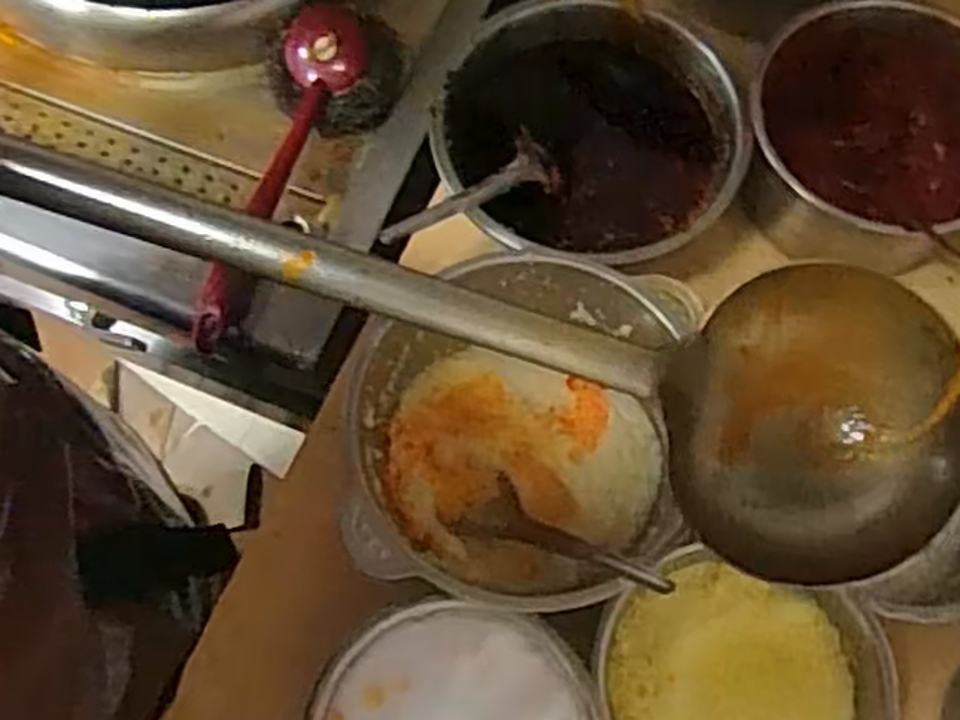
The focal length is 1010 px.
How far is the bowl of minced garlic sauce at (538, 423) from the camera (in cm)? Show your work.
Edges: (527, 252), (529, 613)
Physical size parallel to the image plane ≈ 18.7 cm
Size in the image = sqrt((529 - 527)^2 + (613 - 252)^2) = 361 px
Distance from the camera = focal length * physical size / size in the image = 1010 * 18.7 / 361 = 52.3 cm
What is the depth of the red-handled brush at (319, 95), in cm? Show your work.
Edges: (328, 2), (214, 350)
Physical size parallel to the image plane ≈ 25.7 cm
Size in the image = sqrt((328 - 214)^2 + (350 - 2)^2) = 366 px
Distance from the camera = focal length * physical size / size in the image = 1010 * 25.7 / 366 = 70.9 cm
